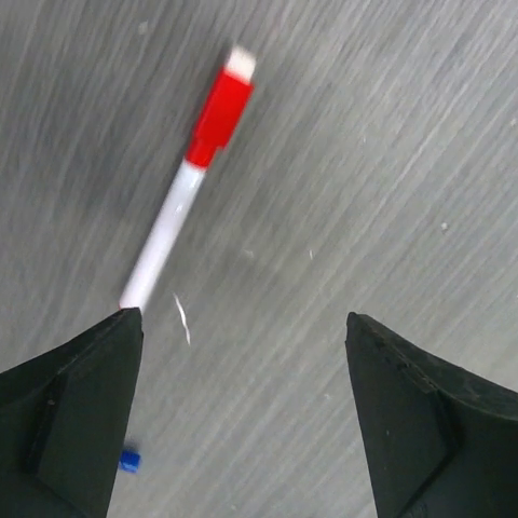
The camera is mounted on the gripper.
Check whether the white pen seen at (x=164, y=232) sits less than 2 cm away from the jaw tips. No.
